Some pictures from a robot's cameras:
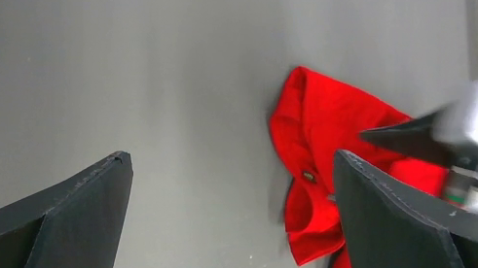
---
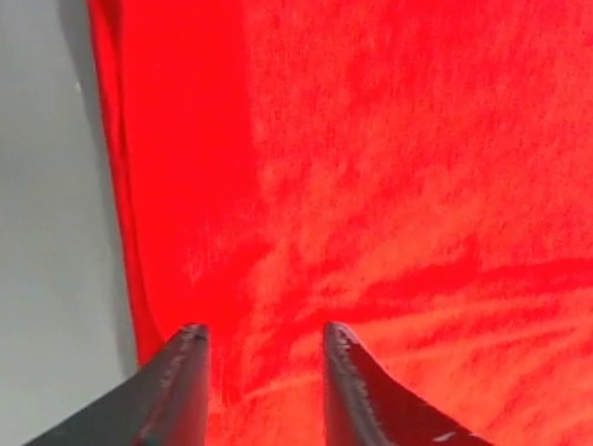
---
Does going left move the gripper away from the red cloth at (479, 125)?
Yep.
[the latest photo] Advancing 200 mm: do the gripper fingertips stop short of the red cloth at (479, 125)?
Nope.
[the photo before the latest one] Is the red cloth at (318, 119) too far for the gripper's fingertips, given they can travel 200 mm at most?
Yep.
